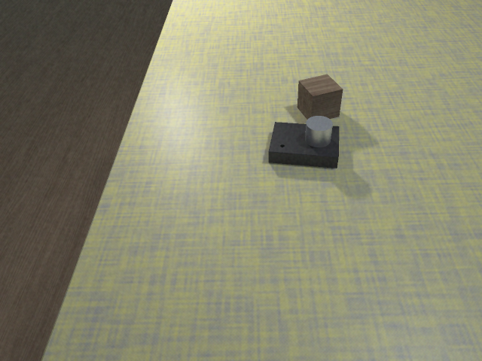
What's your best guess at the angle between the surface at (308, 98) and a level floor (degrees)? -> 90
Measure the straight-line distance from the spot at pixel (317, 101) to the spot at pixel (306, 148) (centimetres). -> 7
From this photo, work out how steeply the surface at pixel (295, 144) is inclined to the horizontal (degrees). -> 0
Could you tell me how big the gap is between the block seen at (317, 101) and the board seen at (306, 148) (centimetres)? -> 2
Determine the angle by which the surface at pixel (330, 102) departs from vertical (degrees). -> 0
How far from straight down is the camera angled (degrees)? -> 47
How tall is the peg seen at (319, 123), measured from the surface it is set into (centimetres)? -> 2
